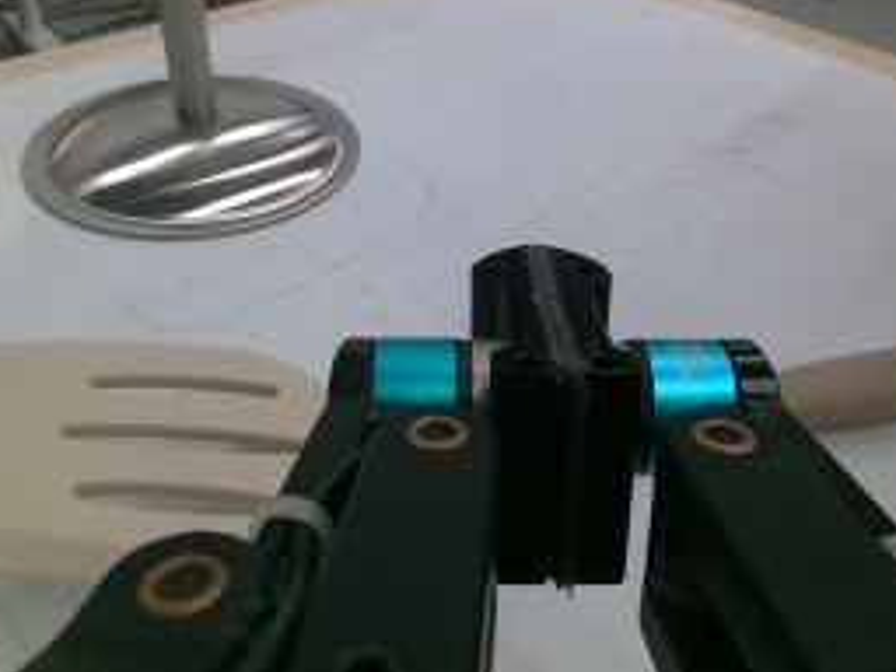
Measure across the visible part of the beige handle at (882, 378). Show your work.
Physical size ≈ 2.3 cm
Edges: (878, 350), (889, 419)
Apparent size = √((889 − 878)² + (419 − 350)²) = 70 px
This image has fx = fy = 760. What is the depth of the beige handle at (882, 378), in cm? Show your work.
Distance = focal length × physical size / apparent size = 760 × 2.3 / 70 = 25.0 cm
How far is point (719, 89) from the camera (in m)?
0.46
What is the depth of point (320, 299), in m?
0.28
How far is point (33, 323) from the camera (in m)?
0.26
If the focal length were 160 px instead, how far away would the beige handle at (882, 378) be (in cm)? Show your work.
Distance = focal length × physical size / apparent size = 160 × 2.3 / 70 = 5.3 cm
